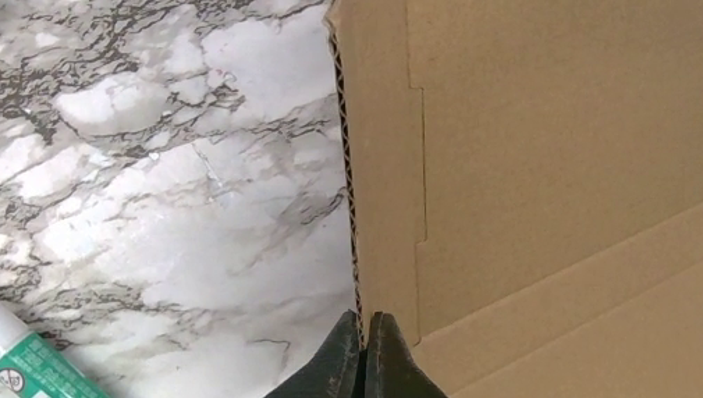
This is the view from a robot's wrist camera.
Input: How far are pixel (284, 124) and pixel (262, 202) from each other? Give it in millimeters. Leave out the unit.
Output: 34
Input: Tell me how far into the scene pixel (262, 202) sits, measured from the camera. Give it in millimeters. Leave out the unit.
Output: 255
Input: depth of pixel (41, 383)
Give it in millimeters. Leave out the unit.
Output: 218
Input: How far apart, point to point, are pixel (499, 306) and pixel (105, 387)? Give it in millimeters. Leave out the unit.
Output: 157
